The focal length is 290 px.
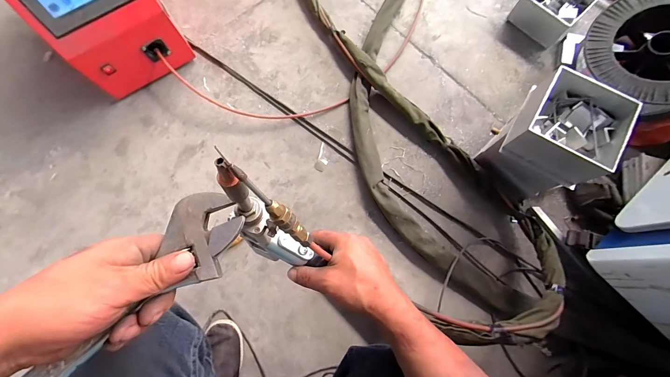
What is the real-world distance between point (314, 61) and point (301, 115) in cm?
17.7

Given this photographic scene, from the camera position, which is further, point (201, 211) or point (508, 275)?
point (508, 275)

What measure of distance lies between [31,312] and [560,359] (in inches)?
33.88

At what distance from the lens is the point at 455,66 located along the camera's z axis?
807 millimetres

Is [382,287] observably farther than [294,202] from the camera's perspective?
No

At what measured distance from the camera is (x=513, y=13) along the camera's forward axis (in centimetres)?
83.8

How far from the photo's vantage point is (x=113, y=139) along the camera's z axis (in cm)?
77.9

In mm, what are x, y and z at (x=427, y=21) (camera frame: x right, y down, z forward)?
(280, -505, 866)

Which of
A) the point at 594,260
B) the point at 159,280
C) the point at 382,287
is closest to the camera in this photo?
the point at 159,280

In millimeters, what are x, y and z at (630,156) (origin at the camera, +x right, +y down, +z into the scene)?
(791, -87, 767)

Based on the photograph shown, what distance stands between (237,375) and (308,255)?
1.517 ft

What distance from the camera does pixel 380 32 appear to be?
834mm

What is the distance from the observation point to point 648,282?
1.587 feet

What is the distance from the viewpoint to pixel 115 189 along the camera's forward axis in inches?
29.50

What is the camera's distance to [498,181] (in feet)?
2.298

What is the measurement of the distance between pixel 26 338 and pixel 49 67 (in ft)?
3.433

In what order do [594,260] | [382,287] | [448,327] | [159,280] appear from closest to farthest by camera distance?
[159,280] < [382,287] < [448,327] < [594,260]

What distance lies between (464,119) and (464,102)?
53mm

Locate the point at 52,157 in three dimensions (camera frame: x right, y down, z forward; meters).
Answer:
(-0.774, -0.084, 0.784)

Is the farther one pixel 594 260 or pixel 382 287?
pixel 594 260

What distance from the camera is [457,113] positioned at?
2.568ft

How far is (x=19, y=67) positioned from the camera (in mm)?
856

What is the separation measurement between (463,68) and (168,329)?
0.893m
